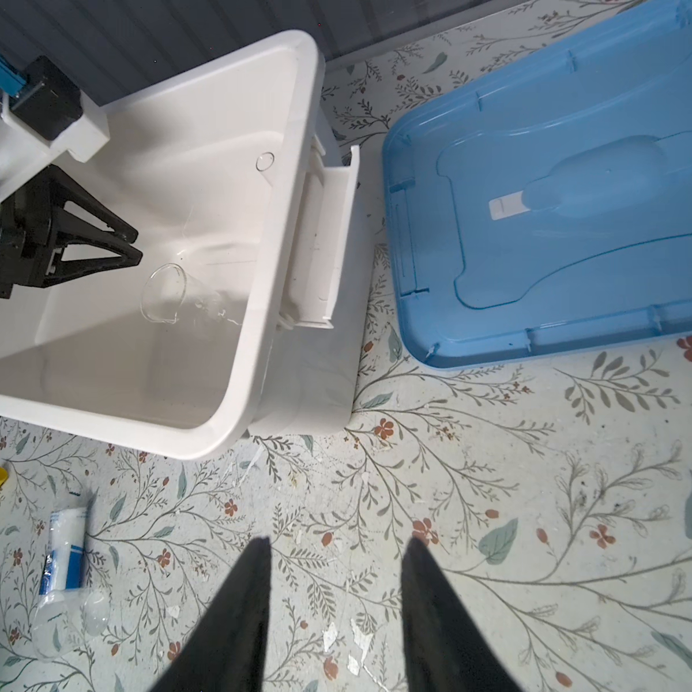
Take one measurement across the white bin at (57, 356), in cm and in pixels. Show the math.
True size ≈ 23.3 cm
Edge pixels: (131, 446), (220, 58)
Apparent size = sqrt((220 - 131)^2 + (446 - 58)^2) = 398 px
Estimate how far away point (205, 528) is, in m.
0.365
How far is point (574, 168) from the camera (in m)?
0.300
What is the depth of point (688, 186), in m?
0.262
